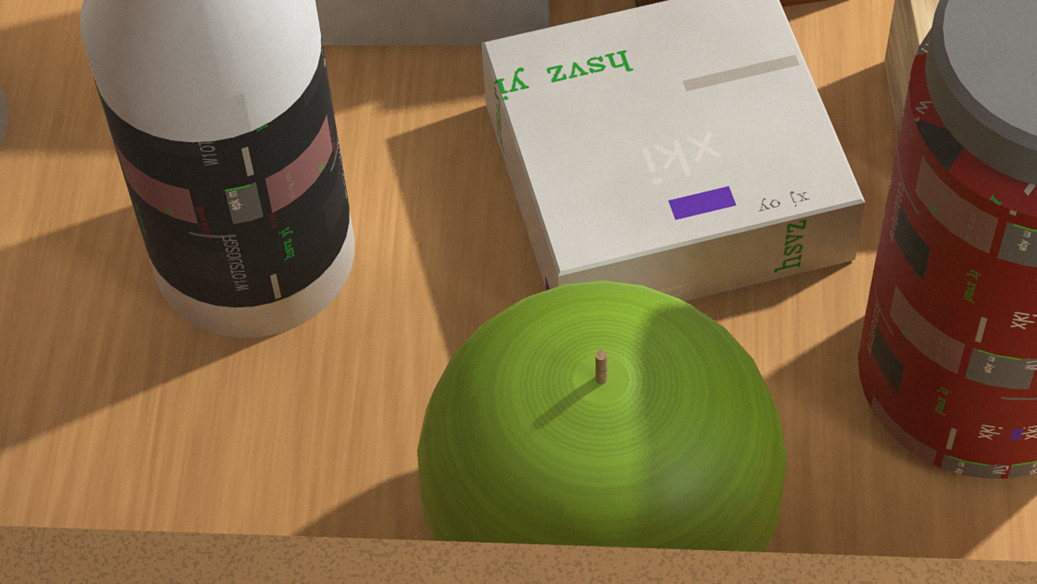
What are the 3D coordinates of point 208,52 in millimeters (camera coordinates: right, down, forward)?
(-68, -52, 496)

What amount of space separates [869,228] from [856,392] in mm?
51

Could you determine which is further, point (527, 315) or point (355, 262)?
point (355, 262)

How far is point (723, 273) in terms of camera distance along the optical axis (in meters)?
0.581

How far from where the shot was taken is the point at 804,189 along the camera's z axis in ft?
1.878

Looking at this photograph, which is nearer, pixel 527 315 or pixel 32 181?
pixel 527 315

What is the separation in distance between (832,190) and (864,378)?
4.8 centimetres

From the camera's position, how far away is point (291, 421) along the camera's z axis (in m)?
0.573

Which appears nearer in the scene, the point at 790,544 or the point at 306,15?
the point at 306,15

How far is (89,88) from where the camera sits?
63.2cm

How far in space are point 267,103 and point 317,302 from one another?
88 millimetres

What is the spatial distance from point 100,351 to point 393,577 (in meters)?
0.193

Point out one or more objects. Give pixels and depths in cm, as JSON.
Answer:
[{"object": "box", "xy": [672, 148], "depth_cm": 58.0}]

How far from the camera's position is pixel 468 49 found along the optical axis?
2.085 feet

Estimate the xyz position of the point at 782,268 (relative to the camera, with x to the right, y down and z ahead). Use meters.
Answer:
(0.068, -0.006, 0.587)

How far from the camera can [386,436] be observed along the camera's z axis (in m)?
0.570

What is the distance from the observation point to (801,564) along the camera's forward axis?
0.416 m

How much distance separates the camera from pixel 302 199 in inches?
21.59
